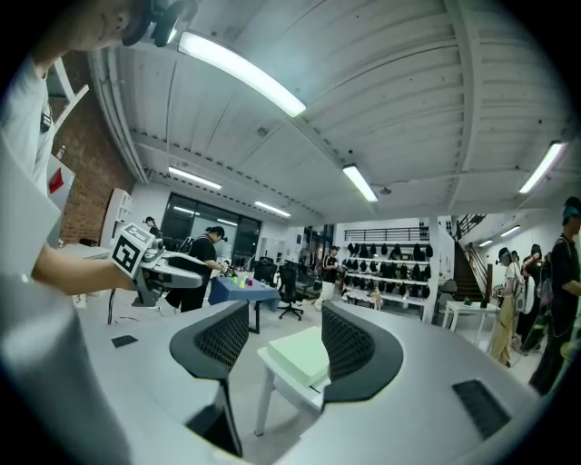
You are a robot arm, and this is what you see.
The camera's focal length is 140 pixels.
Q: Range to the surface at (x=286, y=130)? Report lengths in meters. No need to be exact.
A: around 1.6 m
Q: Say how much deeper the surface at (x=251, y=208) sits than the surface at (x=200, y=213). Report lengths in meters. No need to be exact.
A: around 0.8 m
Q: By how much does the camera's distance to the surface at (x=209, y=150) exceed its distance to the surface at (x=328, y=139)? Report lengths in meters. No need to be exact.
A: around 0.5 m
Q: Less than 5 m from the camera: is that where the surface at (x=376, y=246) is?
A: yes
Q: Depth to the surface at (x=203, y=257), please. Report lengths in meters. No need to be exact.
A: around 1.4 m
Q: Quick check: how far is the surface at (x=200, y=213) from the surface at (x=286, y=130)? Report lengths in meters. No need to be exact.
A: around 4.0 m
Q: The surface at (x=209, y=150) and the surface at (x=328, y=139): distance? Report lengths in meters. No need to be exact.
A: around 2.1 m
